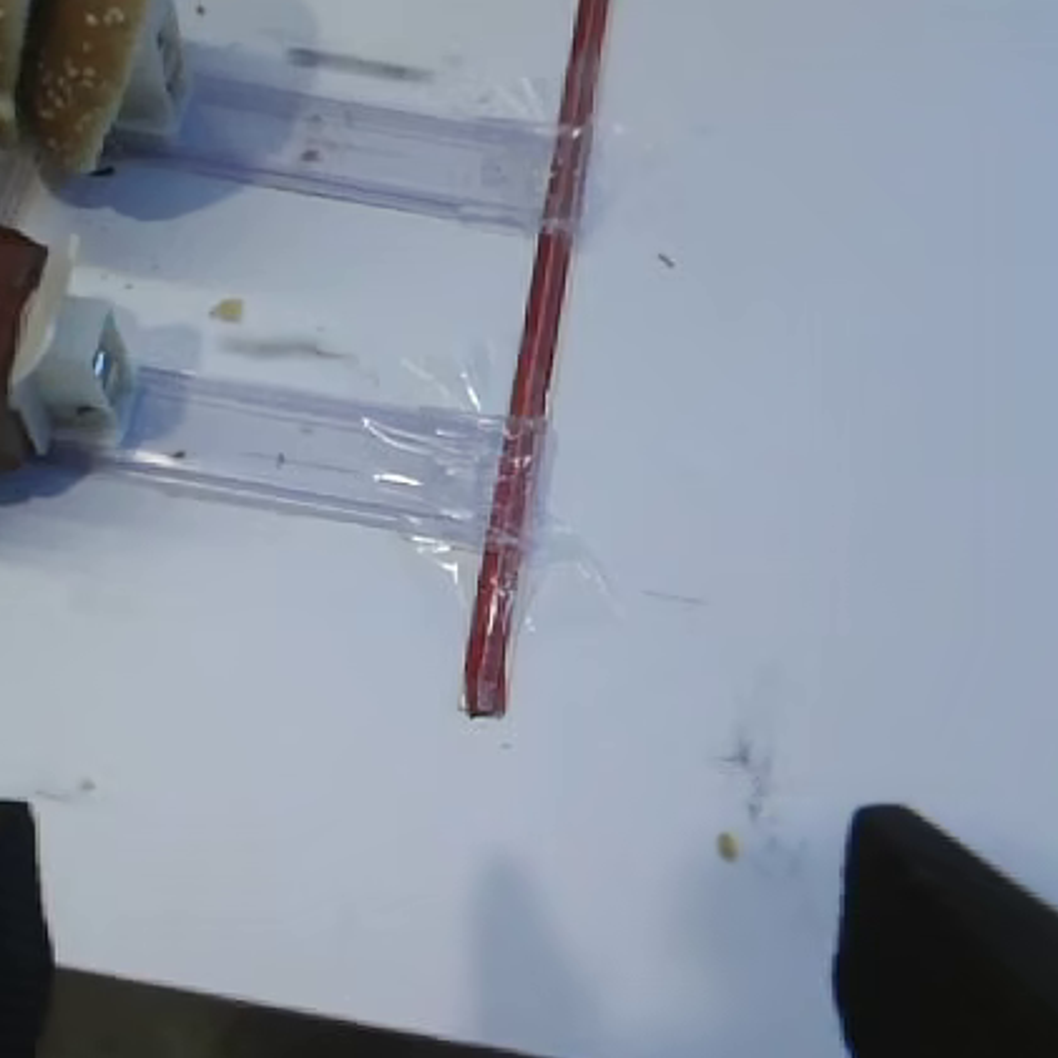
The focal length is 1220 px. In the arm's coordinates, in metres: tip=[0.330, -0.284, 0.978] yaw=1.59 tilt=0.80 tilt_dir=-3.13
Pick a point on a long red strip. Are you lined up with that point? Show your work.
Long red strip: at (539, 345)
Where the gripper would land if lowered vertically: (421, 1016)
Gap right in the picture ≈ 0.033 m
Gap up in the picture ≈ 0.185 m
Picture right, in the arm's axes = (cos(yaw), sin(yaw)) = (cos(1.59), sin(1.59)) = (-0.019, 1.000)
Picture up, in the arm's axes = (-sin(yaw), cos(yaw)) = (-1.000, -0.019)
Move = gap right × picture right + gap up × picture up = 0.033 × (-0.019, 1.000) + 0.185 × (-1.000, -0.019) = (-0.186, 0.029) m
Goal = tip + move = (0.330, -0.284) + (-0.186, 0.029) = (0.144, -0.255) m
Length of the move = √((-0.186)² + 0.029²) = 0.188 m
Lined up (within 0.02 m)? 0.188 ≥ 0.02, so no
